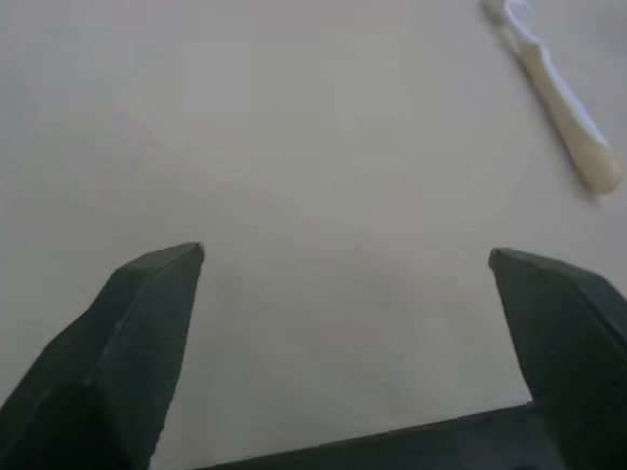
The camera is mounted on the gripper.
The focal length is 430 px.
> Need depth of the point at (532,372) from the camera.
(A) 8.0 cm
(B) 12.9 cm
(C) 20.7 cm
A
> Need depth of the point at (131,274) from the camera.
(A) 7.2 cm
(B) 11.8 cm
A
> Could you work out the distance between the point at (123,281) and the point at (615,368)?
(A) 7.6 cm
(B) 12.3 cm
(C) 4.7 cm
(D) 19.8 cm
A
> Say the depth of the point at (161,257).
(A) 8.3 cm
(B) 13.8 cm
A
> Is it more than 10 cm from the camera to the point at (173,272)?
(A) No
(B) Yes
A
> In this picture, how far from the camera is the point at (123,281)?
(A) 7.0 cm
(B) 14.2 cm
A
